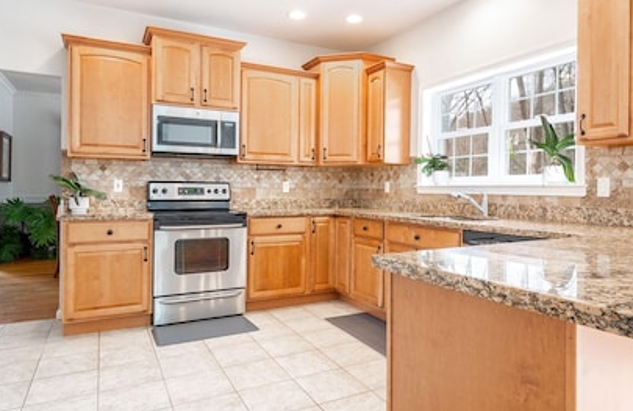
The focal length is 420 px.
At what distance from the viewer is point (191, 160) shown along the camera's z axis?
390cm

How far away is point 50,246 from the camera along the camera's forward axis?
6.17m

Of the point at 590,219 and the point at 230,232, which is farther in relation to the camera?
the point at 230,232

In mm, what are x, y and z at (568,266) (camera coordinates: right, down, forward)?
(586, 141, 988)

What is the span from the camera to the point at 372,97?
4015mm

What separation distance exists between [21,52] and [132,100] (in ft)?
3.14

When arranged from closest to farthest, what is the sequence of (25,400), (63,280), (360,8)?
1. (25,400)
2. (63,280)
3. (360,8)

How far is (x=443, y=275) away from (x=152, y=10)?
3.71 metres

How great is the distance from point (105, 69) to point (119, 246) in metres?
1.38

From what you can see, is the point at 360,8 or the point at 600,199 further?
the point at 360,8

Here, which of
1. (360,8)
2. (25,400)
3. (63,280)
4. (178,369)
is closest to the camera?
(25,400)

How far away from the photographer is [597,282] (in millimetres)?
804

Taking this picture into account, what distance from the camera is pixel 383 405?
6.93ft

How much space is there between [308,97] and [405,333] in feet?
10.7

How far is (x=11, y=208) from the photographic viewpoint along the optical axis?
608cm

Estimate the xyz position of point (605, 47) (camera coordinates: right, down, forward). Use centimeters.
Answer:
(147, -80, 214)

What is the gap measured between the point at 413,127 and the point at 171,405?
303 cm

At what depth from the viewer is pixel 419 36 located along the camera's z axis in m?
3.90

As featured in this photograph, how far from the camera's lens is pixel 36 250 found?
6.42m

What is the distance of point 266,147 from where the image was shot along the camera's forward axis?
3.94 metres

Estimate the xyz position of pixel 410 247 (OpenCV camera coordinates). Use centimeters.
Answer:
(69, 31, 310)

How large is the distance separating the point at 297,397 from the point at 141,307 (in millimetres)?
1652

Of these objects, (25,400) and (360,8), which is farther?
(360,8)
